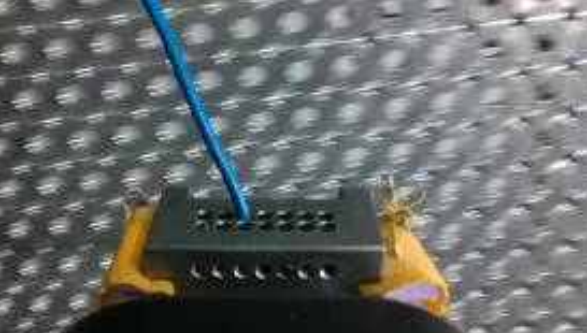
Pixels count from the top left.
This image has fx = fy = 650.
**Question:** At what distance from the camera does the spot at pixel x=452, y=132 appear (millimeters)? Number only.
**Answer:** 302

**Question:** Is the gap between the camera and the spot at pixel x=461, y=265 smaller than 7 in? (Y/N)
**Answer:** N.

